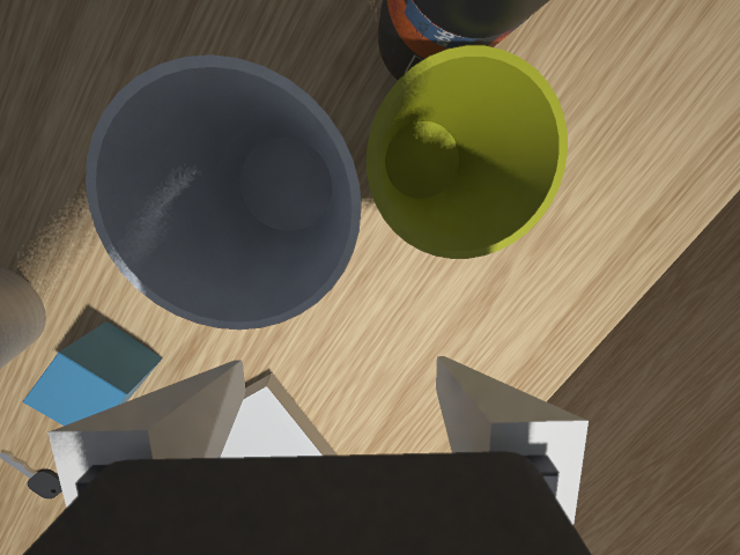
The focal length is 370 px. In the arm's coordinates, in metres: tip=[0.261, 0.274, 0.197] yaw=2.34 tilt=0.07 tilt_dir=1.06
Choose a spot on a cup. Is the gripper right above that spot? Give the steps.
Cup: pixel (223, 192)
Where the gripper would land: (346, 284)
Offset right in the image ≈ -0.062 m
Offset up in the image ≈ 0.061 m
Image right, in the arm's axes = (cos(yaw), sin(yaw)) = (cos(2.34), sin(2.34)) = (-0.696, 0.718)
Image up, in the arm's axes = (-sin(yaw), cos(yaw)) = (-0.718, -0.696)
Move = offset right * image right + offset up * image up = -0.062 * (-0.696, 0.718) + 0.061 * (-0.718, -0.696) = (-0.001, -0.087) m
Goal = tip + move = (0.261, 0.274) + (-0.001, -0.087) = (0.260, 0.187) m
Length of the move = sqrt((-0.001)^2 + (-0.087)^2) = 0.087 m
Lined up (within 0.02 m)? 0.087 >= 0.02, so no
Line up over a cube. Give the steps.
Cube: pixel (91, 375)
Where the gripper would land: (346, 284)
Offset right in the image ≈ -0.143 m
Offset up in the image ≈ -0.036 m
Image right, in the arm's axes = (cos(yaw), sin(yaw)) = (cos(2.34), sin(2.34)) = (-0.696, 0.718)
Image up, in the arm's axes = (-sin(yaw), cos(yaw)) = (-0.718, -0.696)
Move = offset right * image right + offset up * image up = -0.143 * (-0.696, 0.718) + (-0.036) * (-0.718, -0.696) = (0.125, -0.078) m
Goal = tip + move = (0.261, 0.274) + (0.125, -0.078) = (0.386, 0.196) m
Length of the move = sqrt(0.125^2 + (-0.078)^2) = 0.147 m
Lined up before moving (within 0.02 m)? 0.147 >= 0.02, so no
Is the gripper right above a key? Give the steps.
Key: pixel (37, 480)
Where the gripper would land: (346, 284)
Offset right in the image ≈ -0.235 m
Offset up in the image ≈ -0.146 m
Image right, in the arm's axes = (cos(yaw), sin(yaw)) = (cos(2.34), sin(2.34)) = (-0.696, 0.718)
Image up, in the arm's axes = (-sin(yaw), cos(yaw)) = (-0.718, -0.696)
Move = offset right * image right + offset up * image up = -0.235 * (-0.696, 0.718) + (-0.146) * (-0.718, -0.696) = (0.268, -0.067) m
Goal = tip + move = (0.261, 0.274) + (0.268, -0.067) = (0.529, 0.207) m
Length of the move = sqrt(0.268^2 + (-0.067)^2) = 0.276 m
Lined up (within 0.02 m)? 0.276 >= 0.02, so no
